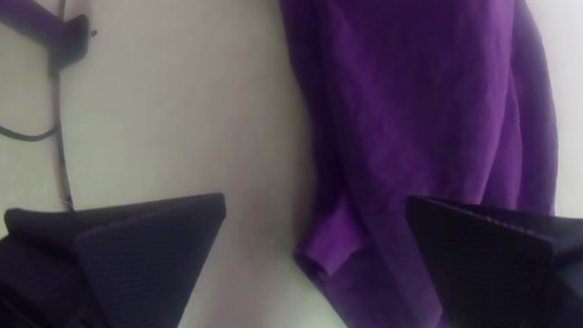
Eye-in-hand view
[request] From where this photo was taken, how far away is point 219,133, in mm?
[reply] about 202 millimetres
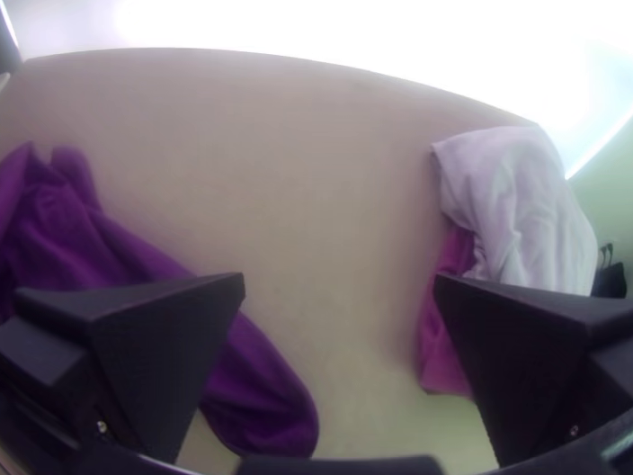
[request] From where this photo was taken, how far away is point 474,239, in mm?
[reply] about 274 millimetres
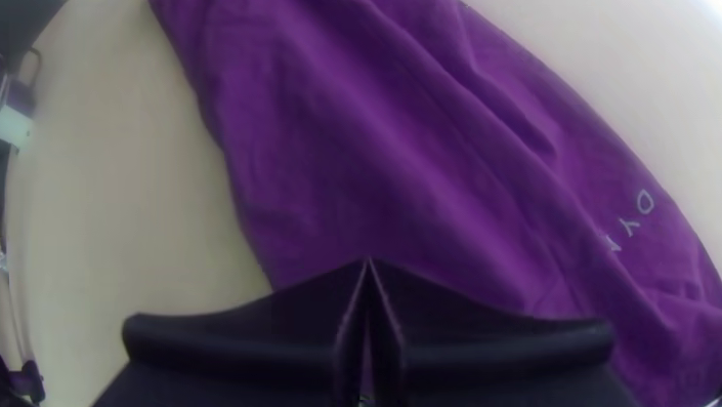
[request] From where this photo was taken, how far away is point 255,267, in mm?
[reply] about 180 millimetres
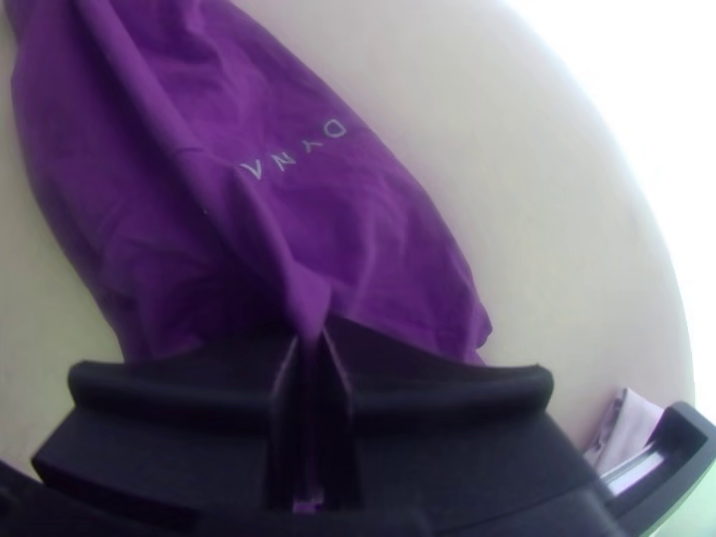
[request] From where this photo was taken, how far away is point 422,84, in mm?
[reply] about 190 millimetres
